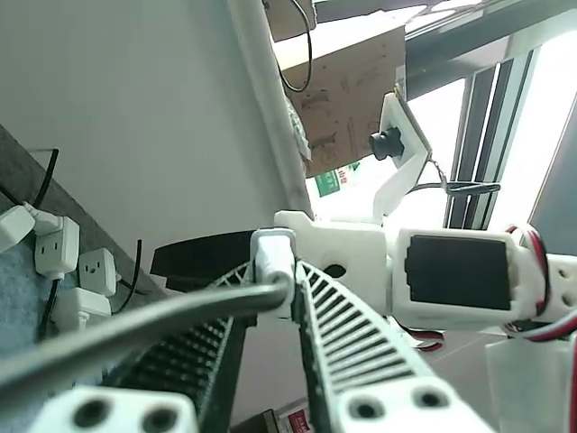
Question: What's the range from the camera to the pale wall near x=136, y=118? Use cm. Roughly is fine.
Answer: Around 44 cm.

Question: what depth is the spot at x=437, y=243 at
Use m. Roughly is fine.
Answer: The depth is 0.22 m.

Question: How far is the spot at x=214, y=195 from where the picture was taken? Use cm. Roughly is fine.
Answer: The camera is 56 cm from the spot at x=214, y=195.

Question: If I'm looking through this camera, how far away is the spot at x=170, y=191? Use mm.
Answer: Depth: 529 mm.

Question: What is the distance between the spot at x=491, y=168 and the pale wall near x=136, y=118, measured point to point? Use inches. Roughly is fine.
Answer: I'd say 44 in.

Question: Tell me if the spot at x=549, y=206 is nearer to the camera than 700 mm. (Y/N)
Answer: N

